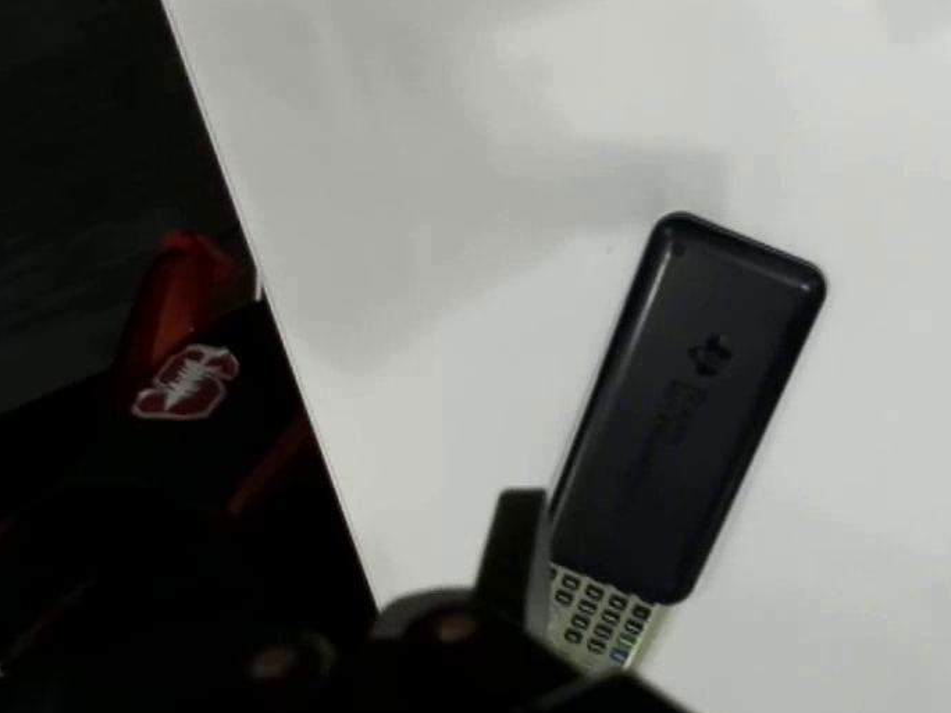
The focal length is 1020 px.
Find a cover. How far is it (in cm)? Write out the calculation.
Position in the image: (697, 416)
Opposite edges: (598, 379), (756, 444)
Size in the image = sqrt((756 - 598)^2 + (444 - 379)^2) = 171 px
Real size: about 8.3 cm
Depth = focal length * real size / size in the image = 1020 * 8.3 / 171 = 49.5 cm
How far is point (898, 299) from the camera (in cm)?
46.9
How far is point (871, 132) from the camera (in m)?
0.440
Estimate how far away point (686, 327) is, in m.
0.476
